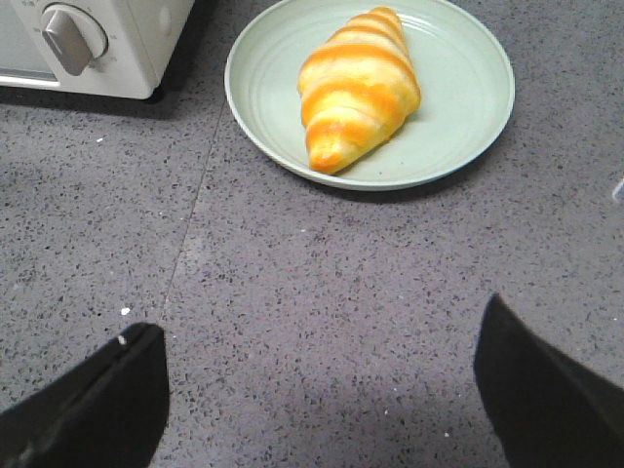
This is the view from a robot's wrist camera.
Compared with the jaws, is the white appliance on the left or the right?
Left.
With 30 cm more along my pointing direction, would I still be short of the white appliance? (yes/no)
No.
